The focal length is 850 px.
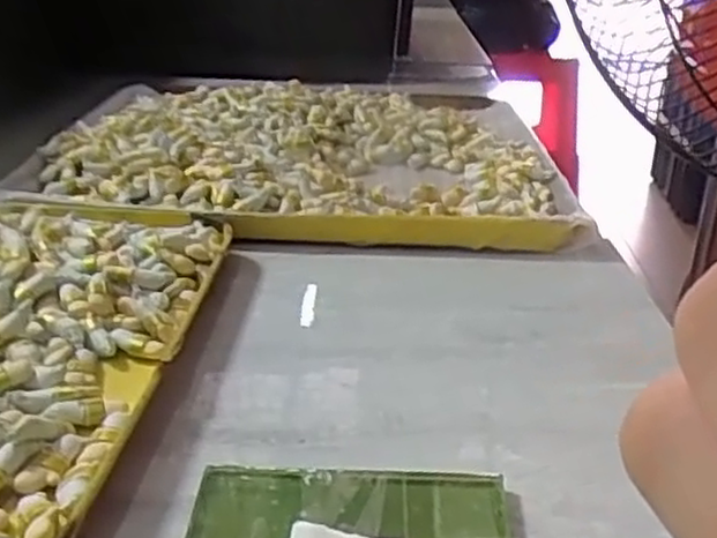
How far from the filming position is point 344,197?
34.6 centimetres

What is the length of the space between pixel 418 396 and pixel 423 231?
107mm

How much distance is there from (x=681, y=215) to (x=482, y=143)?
2.259 meters

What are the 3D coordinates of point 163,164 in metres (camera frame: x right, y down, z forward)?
(-0.086, -0.046, 0.376)

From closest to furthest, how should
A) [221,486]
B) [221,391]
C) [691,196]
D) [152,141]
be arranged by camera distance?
[221,486]
[221,391]
[152,141]
[691,196]

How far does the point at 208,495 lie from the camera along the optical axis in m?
0.188

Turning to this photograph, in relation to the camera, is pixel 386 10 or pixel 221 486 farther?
pixel 386 10

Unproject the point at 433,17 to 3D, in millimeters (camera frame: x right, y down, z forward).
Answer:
(93, -309, 1045)

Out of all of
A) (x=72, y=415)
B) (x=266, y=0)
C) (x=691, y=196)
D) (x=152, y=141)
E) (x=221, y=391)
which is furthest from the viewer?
(x=691, y=196)

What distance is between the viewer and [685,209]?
2.514 m

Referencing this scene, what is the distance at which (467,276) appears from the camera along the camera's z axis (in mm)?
323

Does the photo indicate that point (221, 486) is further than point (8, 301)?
No

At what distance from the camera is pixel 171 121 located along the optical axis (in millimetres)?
444

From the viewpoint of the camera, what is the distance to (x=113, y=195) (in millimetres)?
361

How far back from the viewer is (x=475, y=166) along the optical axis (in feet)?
1.385

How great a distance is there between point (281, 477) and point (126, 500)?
0.116ft

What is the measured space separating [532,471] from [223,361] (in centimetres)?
9.6

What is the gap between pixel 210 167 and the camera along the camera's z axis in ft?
1.214

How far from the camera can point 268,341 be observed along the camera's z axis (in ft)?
0.869

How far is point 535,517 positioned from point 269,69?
0.535 m

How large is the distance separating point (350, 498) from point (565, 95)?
2.658 metres

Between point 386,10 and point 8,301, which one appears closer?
point 8,301

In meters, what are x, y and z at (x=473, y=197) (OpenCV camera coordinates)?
(0.052, -0.032, 0.379)
